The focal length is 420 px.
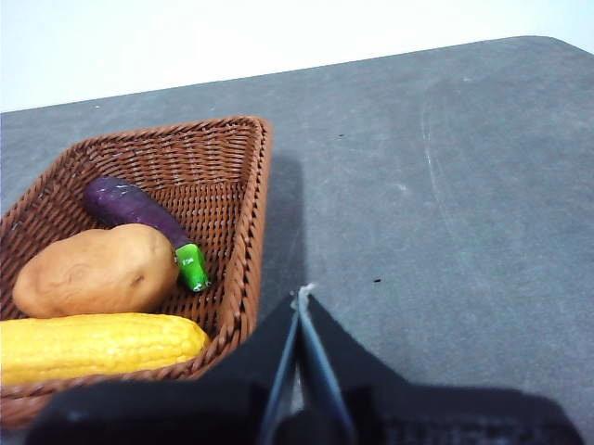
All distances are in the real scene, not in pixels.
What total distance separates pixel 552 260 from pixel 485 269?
0.149 ft

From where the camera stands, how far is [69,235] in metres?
0.335

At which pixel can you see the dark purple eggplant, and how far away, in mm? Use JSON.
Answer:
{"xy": [134, 209], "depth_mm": 307}

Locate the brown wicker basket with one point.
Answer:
(243, 199)

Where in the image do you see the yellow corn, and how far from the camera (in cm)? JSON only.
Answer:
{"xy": [93, 342], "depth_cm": 21.4}

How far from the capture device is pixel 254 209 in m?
0.278

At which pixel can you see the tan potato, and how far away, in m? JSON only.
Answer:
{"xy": [93, 271], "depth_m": 0.234}

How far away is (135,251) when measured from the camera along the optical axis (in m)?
0.244

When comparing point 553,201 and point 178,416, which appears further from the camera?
point 553,201

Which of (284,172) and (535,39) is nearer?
(284,172)

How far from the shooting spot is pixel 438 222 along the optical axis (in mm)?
336

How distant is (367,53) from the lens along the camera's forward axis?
697mm

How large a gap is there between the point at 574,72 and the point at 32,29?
0.779m

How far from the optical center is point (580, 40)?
2.313ft

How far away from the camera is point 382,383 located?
7.9 cm

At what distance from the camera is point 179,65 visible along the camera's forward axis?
0.687 metres

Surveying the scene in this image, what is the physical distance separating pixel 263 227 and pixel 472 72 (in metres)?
0.464

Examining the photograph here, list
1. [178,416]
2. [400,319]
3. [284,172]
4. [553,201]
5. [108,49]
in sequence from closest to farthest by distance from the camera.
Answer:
1. [178,416]
2. [400,319]
3. [553,201]
4. [284,172]
5. [108,49]

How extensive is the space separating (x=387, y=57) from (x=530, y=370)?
583 millimetres

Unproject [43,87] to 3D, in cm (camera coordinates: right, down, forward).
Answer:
(-43.0, -22.1, 69.2)

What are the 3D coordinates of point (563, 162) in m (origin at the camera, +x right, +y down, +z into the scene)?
(0.234, -0.053, 0.379)
